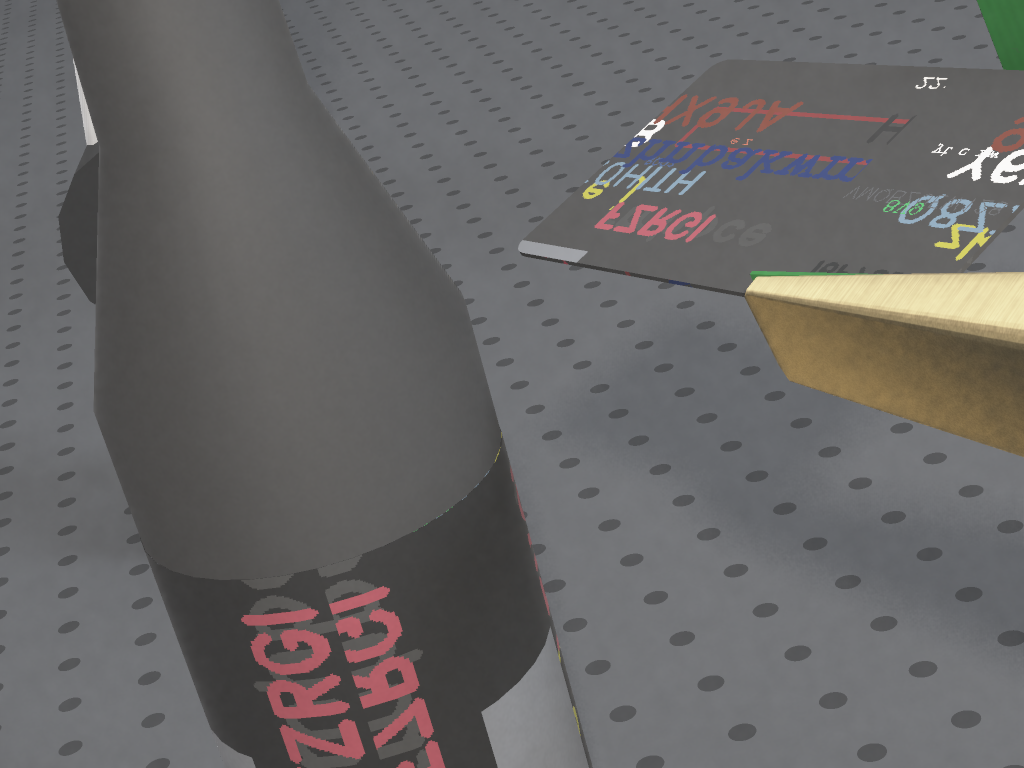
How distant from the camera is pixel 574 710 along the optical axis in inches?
12.50

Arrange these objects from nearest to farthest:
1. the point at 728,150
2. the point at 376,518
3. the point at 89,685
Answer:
1. the point at 376,518
2. the point at 728,150
3. the point at 89,685

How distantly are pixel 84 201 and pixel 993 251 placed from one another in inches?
11.45

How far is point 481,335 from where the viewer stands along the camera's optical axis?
64.5cm

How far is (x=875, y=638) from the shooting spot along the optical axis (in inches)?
16.76

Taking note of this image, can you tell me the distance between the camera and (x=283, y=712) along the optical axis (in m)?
0.286

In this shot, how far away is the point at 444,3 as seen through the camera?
44.78 inches

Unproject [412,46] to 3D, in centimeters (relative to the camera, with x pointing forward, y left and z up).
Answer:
(105.6, 5.6, 19.1)

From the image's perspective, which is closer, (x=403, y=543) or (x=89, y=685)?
(x=403, y=543)

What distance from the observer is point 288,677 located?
0.282 meters

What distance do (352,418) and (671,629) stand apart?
0.657 feet

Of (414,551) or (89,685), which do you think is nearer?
(414,551)

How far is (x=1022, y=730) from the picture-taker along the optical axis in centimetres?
38.4

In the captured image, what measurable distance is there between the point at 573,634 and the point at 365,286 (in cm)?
20.7

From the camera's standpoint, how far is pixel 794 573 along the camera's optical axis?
459mm

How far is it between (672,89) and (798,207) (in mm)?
596

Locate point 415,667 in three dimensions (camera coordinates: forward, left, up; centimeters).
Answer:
(28.3, 1.5, -4.3)

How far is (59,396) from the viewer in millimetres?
690

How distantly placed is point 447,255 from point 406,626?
0.456 m

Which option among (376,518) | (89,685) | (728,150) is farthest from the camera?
(89,685)

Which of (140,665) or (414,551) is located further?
(140,665)

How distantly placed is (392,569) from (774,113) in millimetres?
95

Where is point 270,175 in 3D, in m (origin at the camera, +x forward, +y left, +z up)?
(0.263, 0.034, 0.029)
